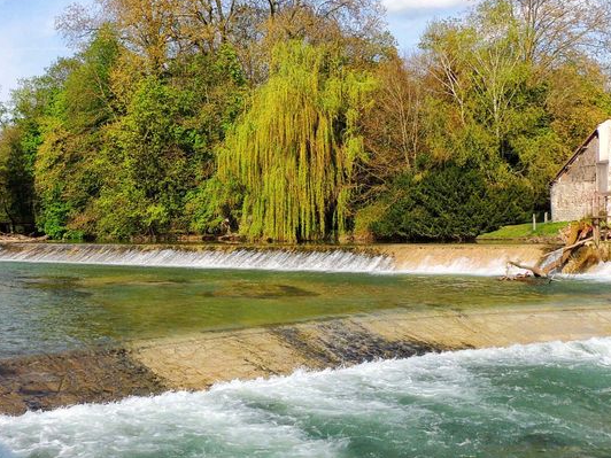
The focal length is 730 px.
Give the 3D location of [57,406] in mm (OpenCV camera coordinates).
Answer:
(-3091, 2226, 9192)

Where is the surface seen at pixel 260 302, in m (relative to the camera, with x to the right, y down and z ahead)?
(-1.03, 1.67, 16.62)

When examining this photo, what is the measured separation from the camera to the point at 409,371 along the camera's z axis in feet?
36.7

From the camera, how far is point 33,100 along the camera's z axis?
175 feet

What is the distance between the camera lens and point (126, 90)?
4080 cm

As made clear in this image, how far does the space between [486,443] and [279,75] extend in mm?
25961

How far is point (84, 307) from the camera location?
1662cm

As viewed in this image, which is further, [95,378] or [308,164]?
[308,164]

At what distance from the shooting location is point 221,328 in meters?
12.5

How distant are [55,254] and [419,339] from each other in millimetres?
24125

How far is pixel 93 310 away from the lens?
628 inches

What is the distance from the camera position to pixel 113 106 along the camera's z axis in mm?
42665

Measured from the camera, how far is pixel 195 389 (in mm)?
10111

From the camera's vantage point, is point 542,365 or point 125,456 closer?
point 125,456

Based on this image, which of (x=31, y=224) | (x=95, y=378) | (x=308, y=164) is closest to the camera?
(x=95, y=378)

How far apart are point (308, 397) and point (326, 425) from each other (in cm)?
119

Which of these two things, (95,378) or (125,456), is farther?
(95,378)

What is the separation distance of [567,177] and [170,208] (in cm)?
2040

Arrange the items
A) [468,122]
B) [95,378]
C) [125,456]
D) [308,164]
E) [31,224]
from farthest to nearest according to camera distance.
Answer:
[31,224] > [468,122] > [308,164] > [95,378] > [125,456]

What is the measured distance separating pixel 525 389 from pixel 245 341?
435 cm

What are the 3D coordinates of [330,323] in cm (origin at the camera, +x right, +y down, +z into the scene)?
(45, 170, 1317)

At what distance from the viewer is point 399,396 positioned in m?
9.74

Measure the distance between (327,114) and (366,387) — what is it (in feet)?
72.9
